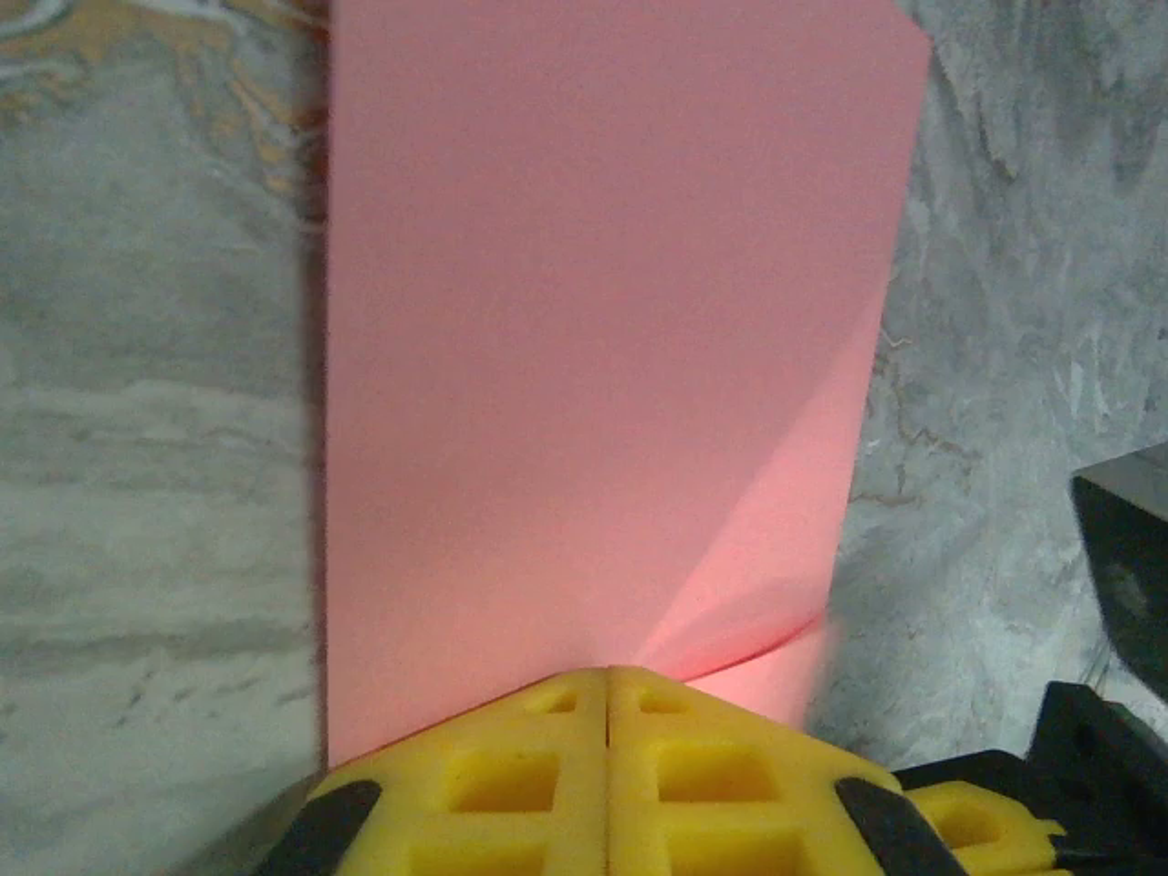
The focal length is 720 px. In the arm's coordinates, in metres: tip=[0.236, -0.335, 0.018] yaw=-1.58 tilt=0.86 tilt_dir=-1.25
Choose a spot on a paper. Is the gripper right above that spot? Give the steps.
Paper: at (614, 214)
Spot straight below the gripper: (583, 698)
Error right in the picture ≈ 0.003 m
Error up in the picture ≈ 0.062 m
Picture right, in the arm's axes = (cos(yaw), sin(yaw)) = (cos(-1.58), sin(-1.58)) = (-0.009, -1.000)
Picture up, in the arm's axes = (-sin(yaw), cos(yaw)) = (1.000, -0.009)
Move = error right × picture right + error up × picture up = 0.003 × (-0.009, -1.000) + 0.062 × (1.000, -0.009) = (0.062, -0.004) m
Goal = tip + move = (0.236, -0.335) + (0.062, -0.004) = (0.298, -0.339) m
Distance to move = √(0.062² + (-0.004)²) = 0.062 m
Lined up (within 0.02 m)? 0.062 ≥ 0.02, so no
